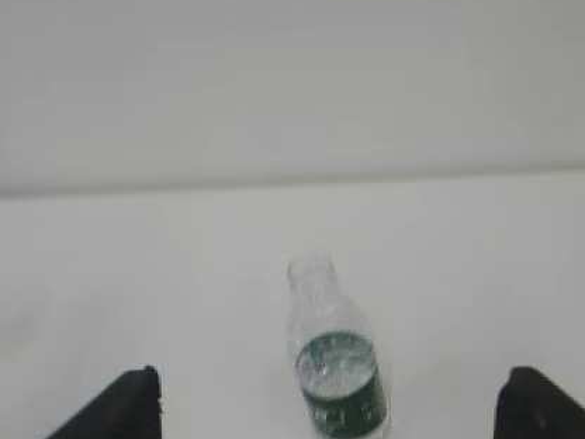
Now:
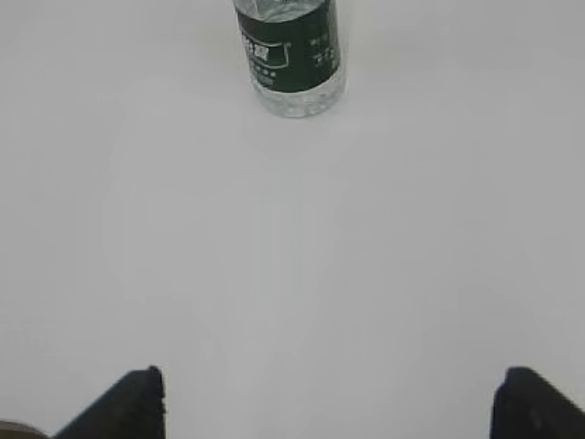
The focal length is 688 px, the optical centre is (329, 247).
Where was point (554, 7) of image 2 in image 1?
[562, 337]
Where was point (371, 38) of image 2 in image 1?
[410, 375]
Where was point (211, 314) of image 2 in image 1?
out of view
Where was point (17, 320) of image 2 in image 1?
out of view
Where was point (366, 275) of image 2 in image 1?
out of view
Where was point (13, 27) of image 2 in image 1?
hidden
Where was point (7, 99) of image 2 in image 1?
out of view
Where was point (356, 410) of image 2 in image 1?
out of view
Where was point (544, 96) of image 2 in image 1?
hidden
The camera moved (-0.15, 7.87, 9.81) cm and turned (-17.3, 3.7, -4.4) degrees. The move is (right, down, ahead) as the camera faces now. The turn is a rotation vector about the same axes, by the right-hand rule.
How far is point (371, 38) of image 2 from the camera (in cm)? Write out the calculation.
In image 1: (410, 375)
Lens distortion: small
Without the rotation = (410, 375) rotated by (17.3, -3.7, 4.4) degrees = (362, 169)
Parallax in y = 169 − 38 = 131 px
Pixels from centre = 169 − 247 = -78 px
Depth = (focal length × move down − pixels from centre × move ahead) / parallax = (688 × 7.87 − (-78) × 9.81) / 131 = (5414.56 − (-765.18)) / 131 = 6179.74 / 131 = 47.2 cm
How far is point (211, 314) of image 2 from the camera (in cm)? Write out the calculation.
In image 1: out of view, so can't triangulate
Estimated depth ≈ 36.9 cm
